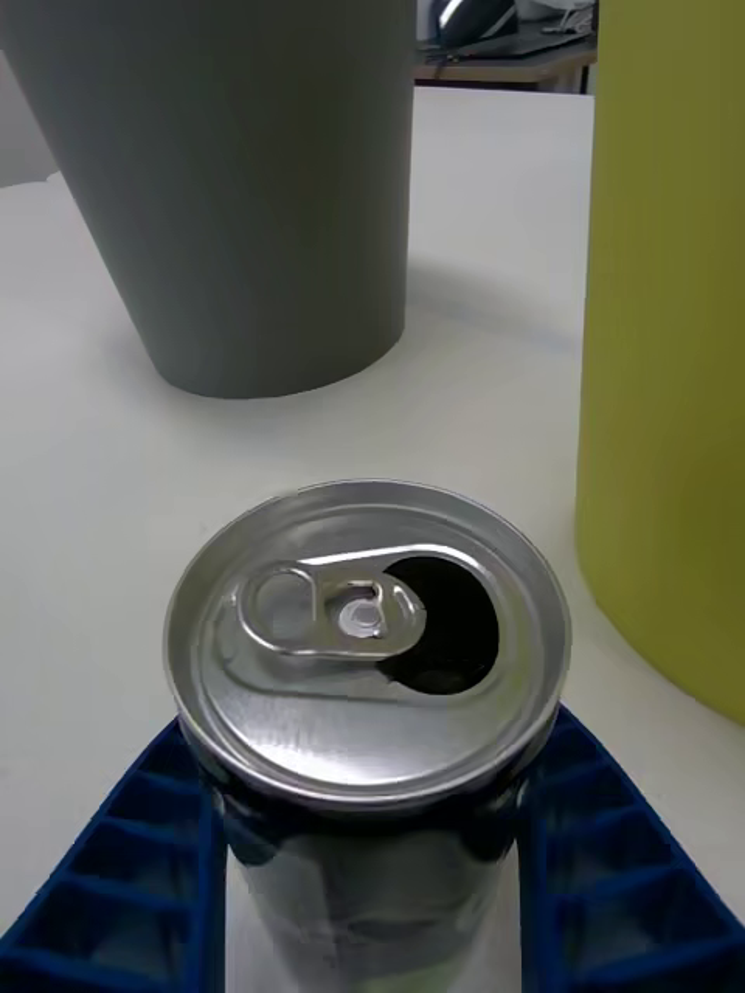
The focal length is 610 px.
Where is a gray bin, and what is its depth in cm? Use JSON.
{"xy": [232, 186], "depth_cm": 24.9}
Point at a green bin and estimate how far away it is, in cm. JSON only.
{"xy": [675, 311], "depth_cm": 12.5}
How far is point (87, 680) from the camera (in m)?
0.197
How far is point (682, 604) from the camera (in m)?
0.162
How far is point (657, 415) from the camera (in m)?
0.142
